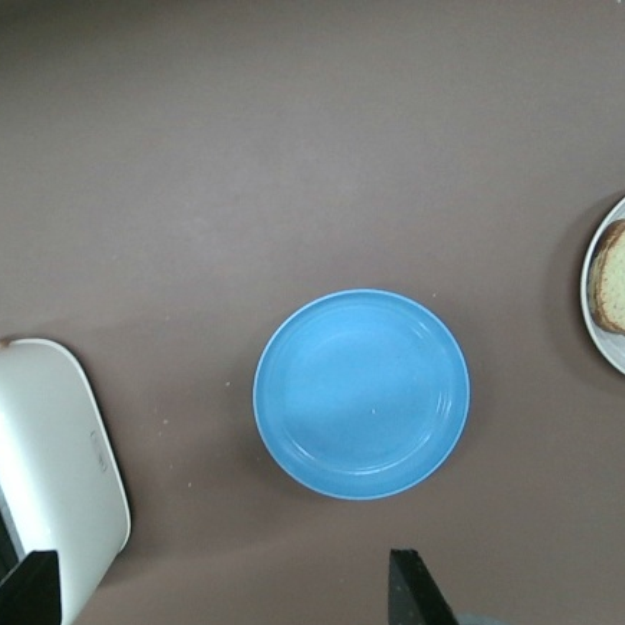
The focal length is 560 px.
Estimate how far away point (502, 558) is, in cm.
55.7
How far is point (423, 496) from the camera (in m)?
0.550
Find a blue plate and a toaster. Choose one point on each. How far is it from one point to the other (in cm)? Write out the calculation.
Blue plate: pixel (361, 381), depth ~ 52.9 cm
Toaster: pixel (0, 427), depth ~ 38.8 cm
Offset in the image plane ~ 27.8 cm
Depth offset = 52.9 - 38.8 = 14.1 cm
Total distance = sqrt(offset in the image plane**2 + depth offset**2) = sqrt(27.8**2 + 14.1**2) = 31.2 cm
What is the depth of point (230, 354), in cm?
53.5
